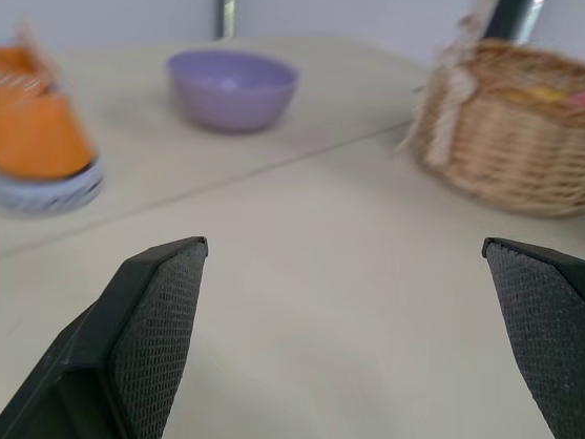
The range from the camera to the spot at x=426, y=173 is 39 cm.
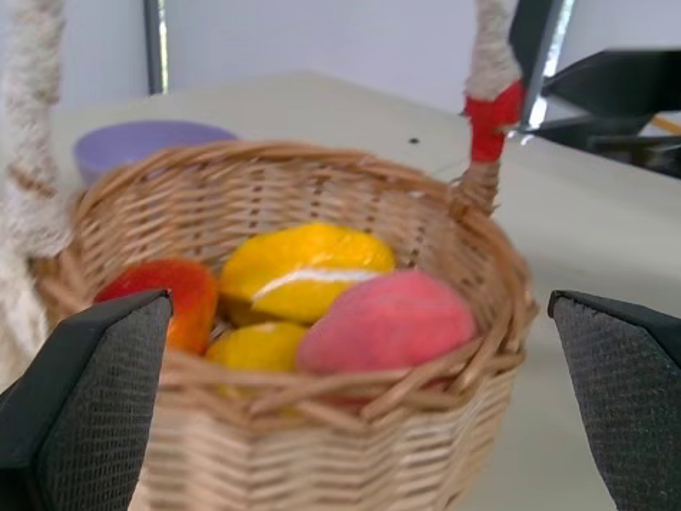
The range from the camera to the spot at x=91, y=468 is 7 cm.
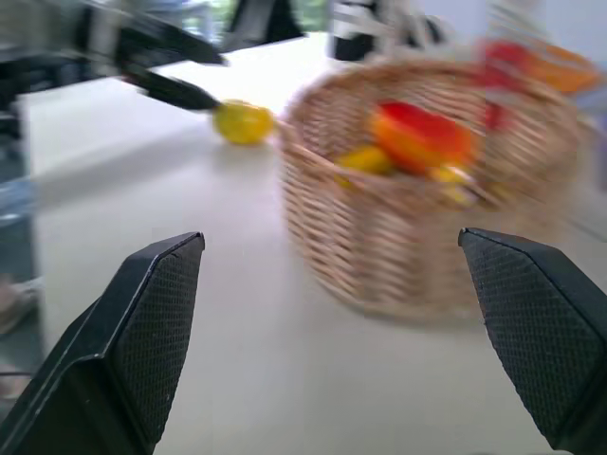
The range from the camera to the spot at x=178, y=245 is 9 cm.
